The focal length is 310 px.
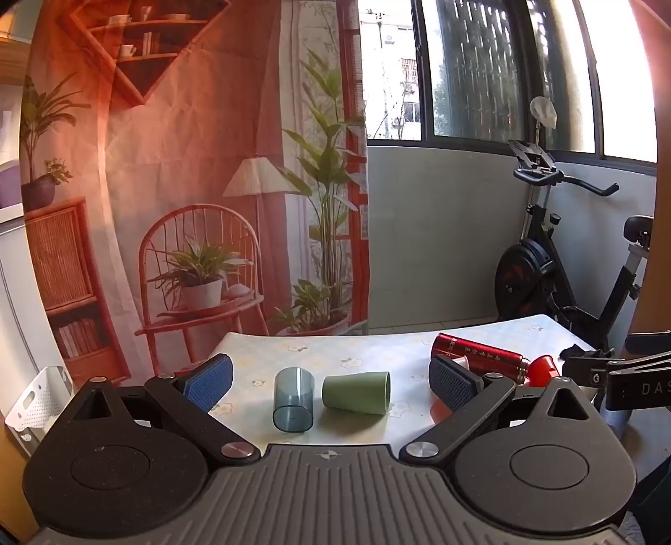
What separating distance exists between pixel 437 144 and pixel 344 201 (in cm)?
71.8

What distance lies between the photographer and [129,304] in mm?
793

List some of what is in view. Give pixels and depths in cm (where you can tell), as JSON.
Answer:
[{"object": "green cup", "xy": [356, 392], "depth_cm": 45.9}, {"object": "clear blue cup", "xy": [292, 399]}, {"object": "white basket", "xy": [37, 398]}]

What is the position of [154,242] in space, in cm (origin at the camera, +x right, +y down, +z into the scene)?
(-50.9, -12.0, 80.1)

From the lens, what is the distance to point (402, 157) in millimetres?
1429

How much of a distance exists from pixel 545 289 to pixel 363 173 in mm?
932

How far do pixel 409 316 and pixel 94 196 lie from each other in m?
1.57

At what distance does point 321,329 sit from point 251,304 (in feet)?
1.09

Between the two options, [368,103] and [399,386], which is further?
[368,103]

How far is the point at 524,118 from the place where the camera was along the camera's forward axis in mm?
1473

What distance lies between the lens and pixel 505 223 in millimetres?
1547

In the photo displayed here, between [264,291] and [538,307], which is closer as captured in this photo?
[264,291]

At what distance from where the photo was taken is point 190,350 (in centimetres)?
95.5

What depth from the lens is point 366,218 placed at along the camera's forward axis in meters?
1.26

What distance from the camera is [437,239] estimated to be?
1574 millimetres

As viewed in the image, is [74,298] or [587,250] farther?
[587,250]

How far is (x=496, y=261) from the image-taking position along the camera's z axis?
1.62 meters

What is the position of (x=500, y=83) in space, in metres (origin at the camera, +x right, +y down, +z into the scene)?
(1.071, -1.264, 1.461)
